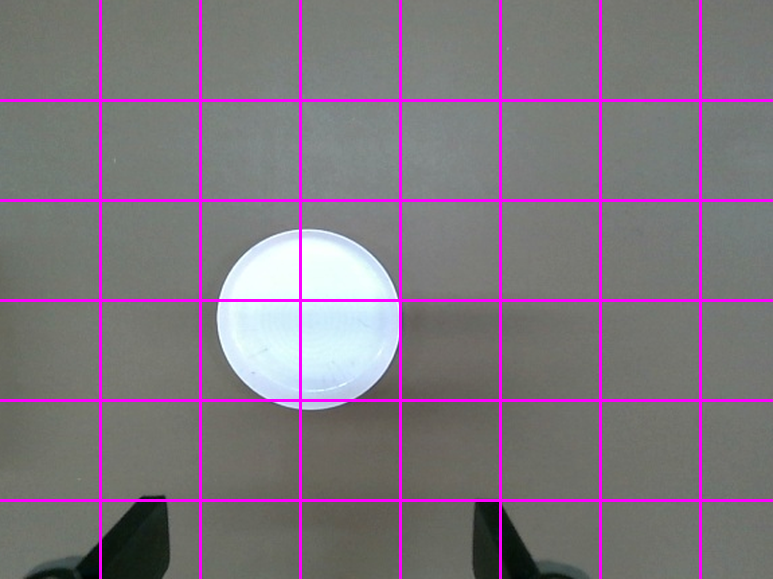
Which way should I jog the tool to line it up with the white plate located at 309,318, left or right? Horizontally, the white plate located at 309,318 is offset from the gripper to the left.
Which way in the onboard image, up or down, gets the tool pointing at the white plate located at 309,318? To line up on the white plate located at 309,318, the camera view shows the gripper should go up.
